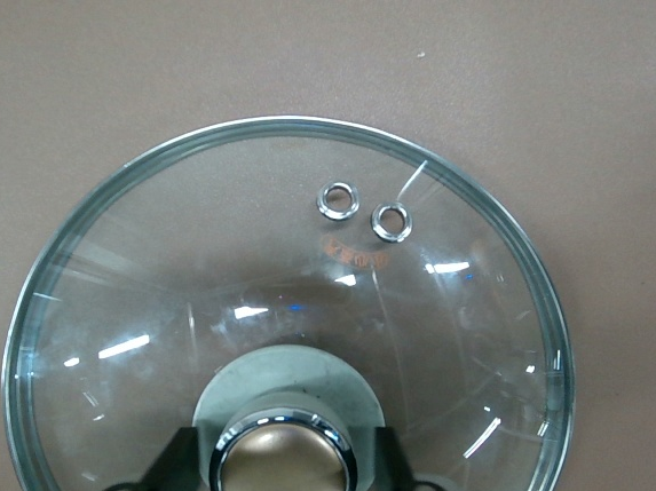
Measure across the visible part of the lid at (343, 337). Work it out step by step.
Actual size ~ 23.7 cm
Edge pixels: (24, 286), (572, 374)
Size in pixels = sqrt((572 - 24)**2 + (374 - 286)**2) = 555 px
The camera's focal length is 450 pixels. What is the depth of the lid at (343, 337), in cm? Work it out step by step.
Depth = focal length * actual size / size in pixels = 450 * 23.7 / 555 = 19.2 cm
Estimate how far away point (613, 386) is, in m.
0.20
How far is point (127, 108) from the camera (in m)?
0.18
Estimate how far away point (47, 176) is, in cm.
18.1
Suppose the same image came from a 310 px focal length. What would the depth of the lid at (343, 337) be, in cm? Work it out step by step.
Depth = focal length * actual size / size in pixels = 310 * 23.7 / 555 = 13.2 cm
